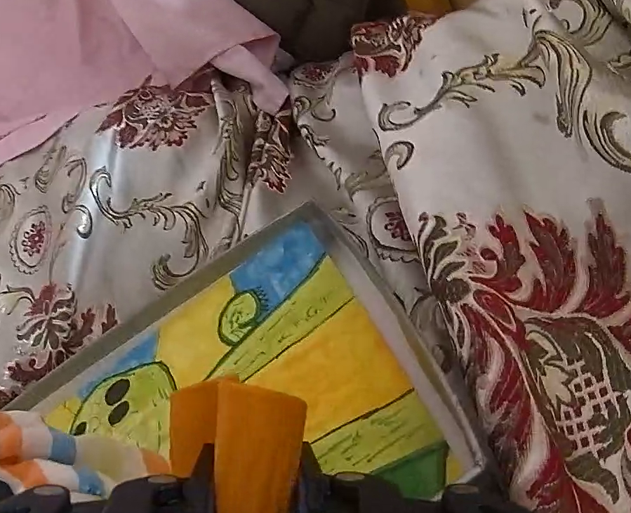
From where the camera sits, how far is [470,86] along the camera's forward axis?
0.28m

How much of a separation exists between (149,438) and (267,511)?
224 mm

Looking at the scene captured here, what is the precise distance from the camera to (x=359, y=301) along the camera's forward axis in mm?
291

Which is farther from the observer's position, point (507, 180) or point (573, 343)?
point (507, 180)

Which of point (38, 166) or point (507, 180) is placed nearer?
point (507, 180)

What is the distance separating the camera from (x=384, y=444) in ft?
0.67

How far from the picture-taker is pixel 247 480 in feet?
0.32

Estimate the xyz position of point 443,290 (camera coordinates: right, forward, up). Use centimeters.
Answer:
(5.1, 20.4, -1.3)

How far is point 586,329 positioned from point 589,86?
0.354 feet

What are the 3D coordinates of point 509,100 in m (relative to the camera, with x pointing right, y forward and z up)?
(0.107, 0.263, 0.087)

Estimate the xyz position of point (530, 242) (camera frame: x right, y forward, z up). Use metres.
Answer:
(0.097, 0.221, 0.009)

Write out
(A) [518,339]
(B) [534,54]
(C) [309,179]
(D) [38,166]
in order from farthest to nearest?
(D) [38,166] > (C) [309,179] > (B) [534,54] > (A) [518,339]

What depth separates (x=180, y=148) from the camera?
0.49m

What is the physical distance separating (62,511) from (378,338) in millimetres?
202

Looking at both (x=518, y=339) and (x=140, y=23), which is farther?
(x=140, y=23)

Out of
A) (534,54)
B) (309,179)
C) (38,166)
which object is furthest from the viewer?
(38,166)

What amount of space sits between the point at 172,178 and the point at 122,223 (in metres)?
0.06

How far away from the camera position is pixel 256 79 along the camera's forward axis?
21.27 inches

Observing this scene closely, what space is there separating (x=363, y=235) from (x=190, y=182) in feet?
0.68

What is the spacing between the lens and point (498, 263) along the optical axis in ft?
0.68

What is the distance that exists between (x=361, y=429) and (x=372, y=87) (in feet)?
0.79

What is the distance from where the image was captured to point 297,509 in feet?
0.30

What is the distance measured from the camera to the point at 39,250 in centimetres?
46.6
